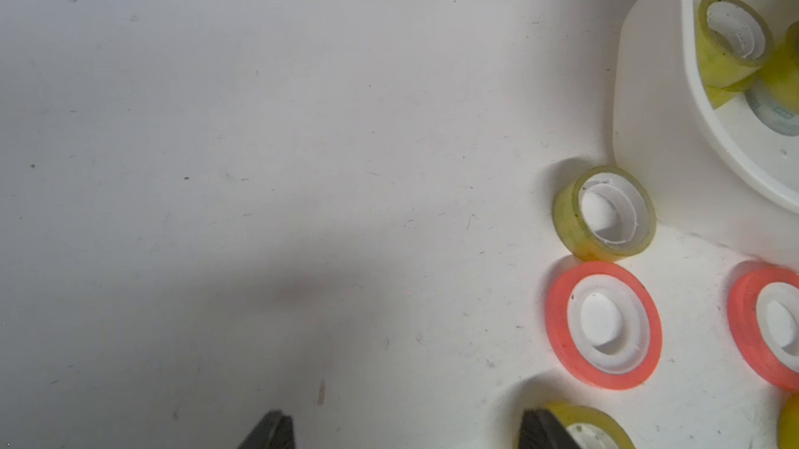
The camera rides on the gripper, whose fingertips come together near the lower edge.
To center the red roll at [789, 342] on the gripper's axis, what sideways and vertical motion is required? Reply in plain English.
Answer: The in-plane displacement from the gripper axis to the red roll at [789, 342] amounts to 18.7 cm right and 5.9 cm down.
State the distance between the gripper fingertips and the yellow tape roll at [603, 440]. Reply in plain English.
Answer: The yellow tape roll at [603, 440] sits 10.1 cm from the gripper's fingertips.
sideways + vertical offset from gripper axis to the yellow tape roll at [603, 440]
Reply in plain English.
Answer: The in-plane displacement from the gripper axis to the yellow tape roll at [603, 440] amounts to 7.5 cm right and 5.9 cm down.
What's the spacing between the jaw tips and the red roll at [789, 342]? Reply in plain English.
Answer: The Euclidean distance from the gripper fingertips to the red roll at [789, 342] is 21.3 cm.
